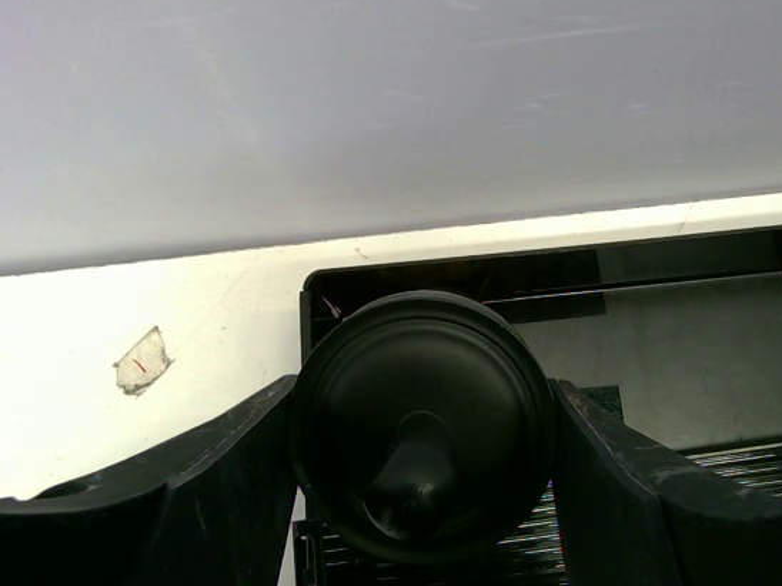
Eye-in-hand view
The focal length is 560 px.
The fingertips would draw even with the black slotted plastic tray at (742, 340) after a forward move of 6.8 centimeters.
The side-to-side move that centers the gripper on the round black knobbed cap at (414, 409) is 0.1 centimeters to the left.
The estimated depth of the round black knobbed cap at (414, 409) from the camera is 11.7 centimeters.
